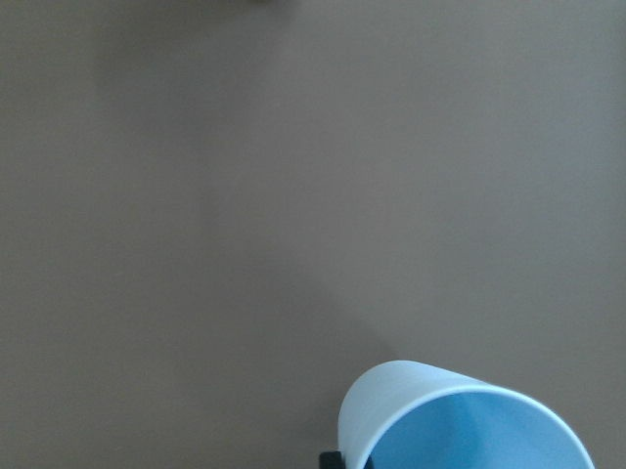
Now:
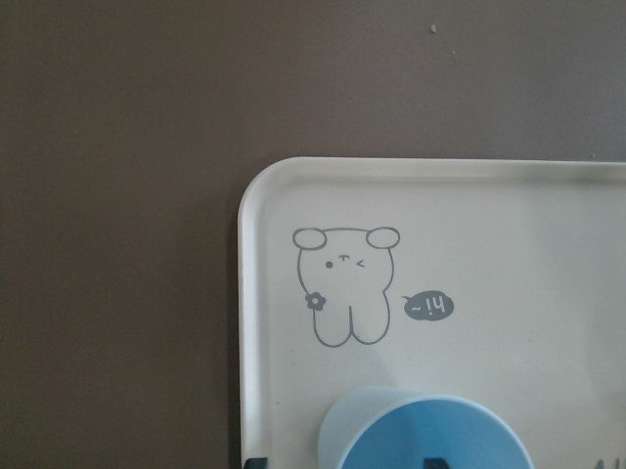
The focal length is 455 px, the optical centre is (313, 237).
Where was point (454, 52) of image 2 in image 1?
out of view
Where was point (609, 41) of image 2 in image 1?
out of view
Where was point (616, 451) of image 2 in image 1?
out of view
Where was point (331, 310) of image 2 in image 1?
out of view
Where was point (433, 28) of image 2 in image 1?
out of view
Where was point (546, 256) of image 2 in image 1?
out of view
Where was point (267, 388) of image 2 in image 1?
out of view
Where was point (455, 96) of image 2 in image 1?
out of view
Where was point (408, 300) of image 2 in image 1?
out of view
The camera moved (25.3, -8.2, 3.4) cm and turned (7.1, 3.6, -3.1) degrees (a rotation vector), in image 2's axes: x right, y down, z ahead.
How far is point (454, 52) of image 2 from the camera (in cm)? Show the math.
Same point in image 1: out of view, so can't triangulate
Depth ≈ 28.1 cm
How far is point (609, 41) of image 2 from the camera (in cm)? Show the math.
Same point in image 1: out of view, so can't triangulate
Depth ≈ 30.1 cm
